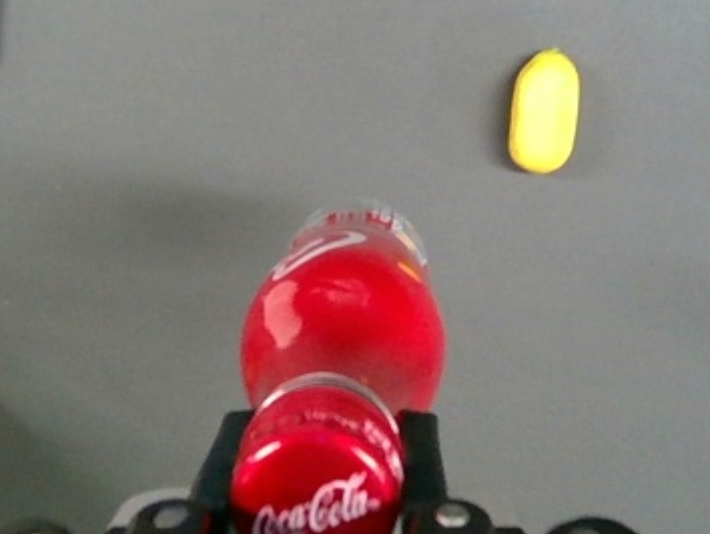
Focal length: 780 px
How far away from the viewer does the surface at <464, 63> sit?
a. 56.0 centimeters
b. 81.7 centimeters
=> a
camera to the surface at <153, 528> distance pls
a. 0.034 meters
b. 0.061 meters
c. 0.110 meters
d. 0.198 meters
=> c
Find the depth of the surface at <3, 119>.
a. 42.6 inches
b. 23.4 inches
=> b
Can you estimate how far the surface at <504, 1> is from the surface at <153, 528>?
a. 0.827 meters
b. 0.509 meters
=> b
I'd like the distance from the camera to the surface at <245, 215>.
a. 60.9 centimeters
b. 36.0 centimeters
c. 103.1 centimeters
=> a
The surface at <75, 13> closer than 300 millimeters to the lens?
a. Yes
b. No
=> b
